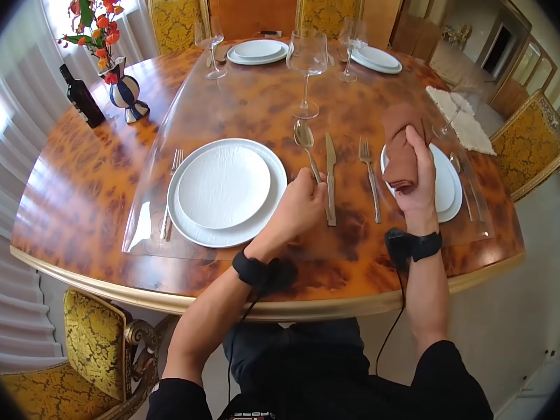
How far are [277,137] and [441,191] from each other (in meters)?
0.387

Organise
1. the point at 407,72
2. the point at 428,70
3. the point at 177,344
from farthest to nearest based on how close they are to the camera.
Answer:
the point at 428,70, the point at 407,72, the point at 177,344

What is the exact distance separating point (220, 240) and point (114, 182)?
1.150 ft

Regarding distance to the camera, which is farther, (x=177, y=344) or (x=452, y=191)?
(x=452, y=191)

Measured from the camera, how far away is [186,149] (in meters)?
0.458

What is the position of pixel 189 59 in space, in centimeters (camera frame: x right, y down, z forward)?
(-37.6, -62.3, 67.2)

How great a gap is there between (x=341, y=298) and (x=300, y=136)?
287 millimetres

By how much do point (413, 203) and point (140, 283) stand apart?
1.593ft

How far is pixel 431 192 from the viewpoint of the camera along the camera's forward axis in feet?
0.800

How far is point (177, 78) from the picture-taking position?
0.610 m

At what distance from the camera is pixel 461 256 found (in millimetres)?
337

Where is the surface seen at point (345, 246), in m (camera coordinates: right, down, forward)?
(0.114, 0.063, 0.362)

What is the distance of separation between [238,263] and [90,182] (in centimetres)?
53.3

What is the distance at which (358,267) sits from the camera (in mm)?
346

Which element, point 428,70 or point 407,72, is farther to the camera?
point 428,70

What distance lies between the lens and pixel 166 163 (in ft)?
1.458

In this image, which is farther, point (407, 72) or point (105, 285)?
point (407, 72)

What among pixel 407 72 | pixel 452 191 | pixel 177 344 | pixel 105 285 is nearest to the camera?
pixel 177 344

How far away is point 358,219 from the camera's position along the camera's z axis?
0.379 meters

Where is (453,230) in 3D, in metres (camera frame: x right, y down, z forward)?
(0.380, 0.044, 0.356)

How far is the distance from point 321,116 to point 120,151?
0.560 m

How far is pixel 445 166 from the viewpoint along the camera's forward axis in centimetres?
39.5

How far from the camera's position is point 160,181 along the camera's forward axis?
0.429 metres
